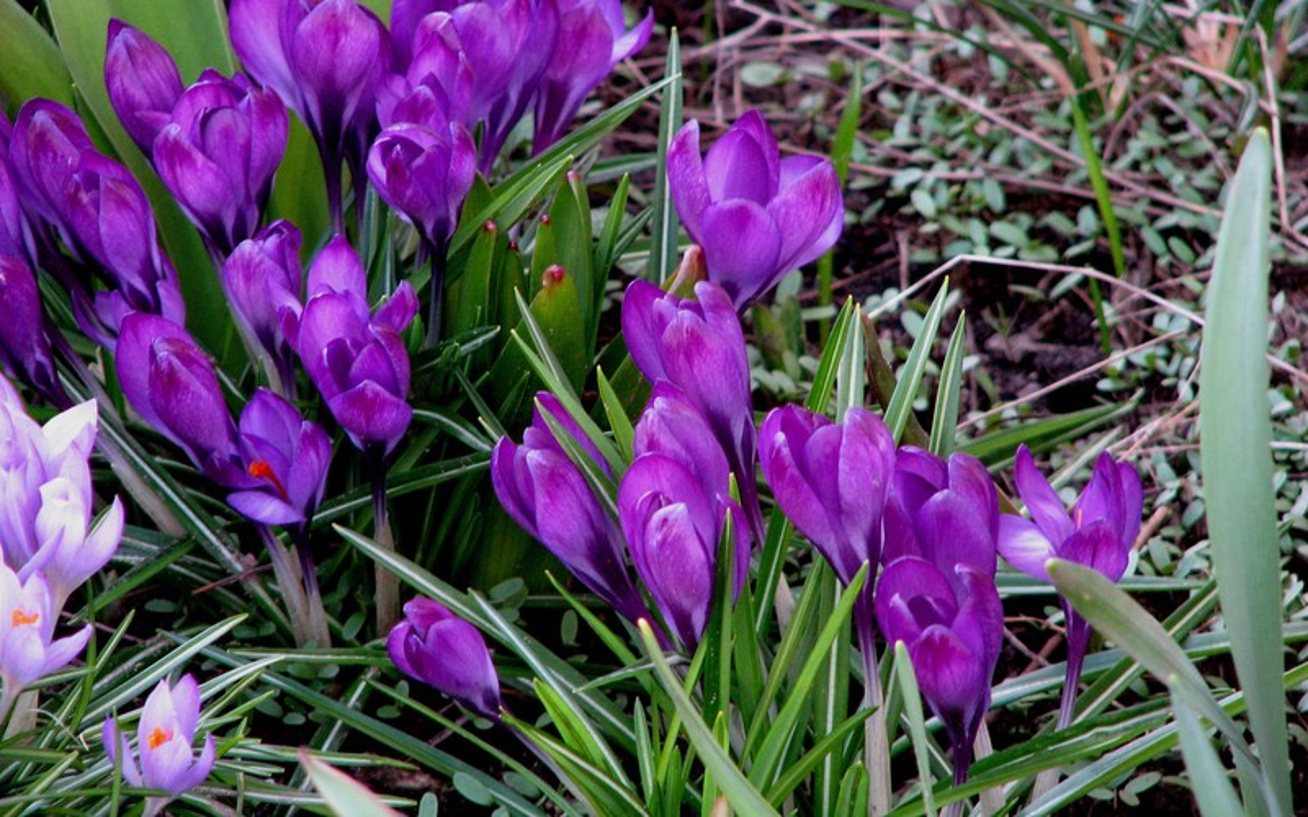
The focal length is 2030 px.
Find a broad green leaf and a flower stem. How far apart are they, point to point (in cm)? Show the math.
Broad green leaf: pixel (1140, 639), depth ~ 46.3 cm
Flower stem: pixel (385, 543), depth ~ 62.8 cm
Gap across the image ~ 19.5 cm
Depth gap = 62.8 - 46.3 = 16.5 cm
Total distance = sqrt(gap across the image**2 + depth gap**2) = sqrt(19.5**2 + 16.5**2) = 25.5 cm
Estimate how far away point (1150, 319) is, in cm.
85.9
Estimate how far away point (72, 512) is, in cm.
49.3
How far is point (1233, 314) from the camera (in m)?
0.45
